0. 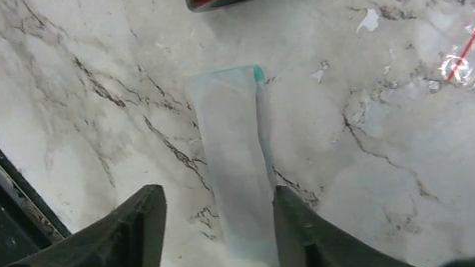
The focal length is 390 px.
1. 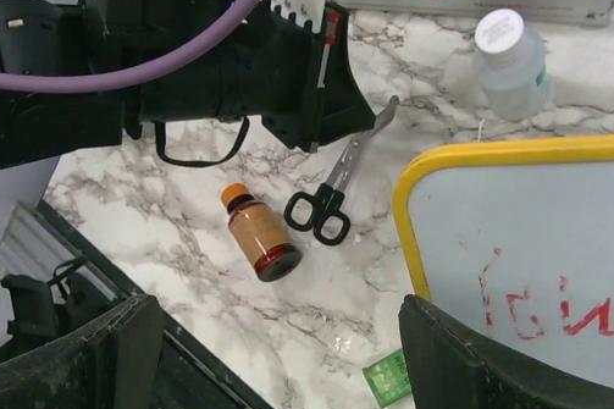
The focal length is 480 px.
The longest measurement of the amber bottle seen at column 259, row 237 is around 0.104 meters.
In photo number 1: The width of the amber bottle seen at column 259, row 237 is 0.044 meters.
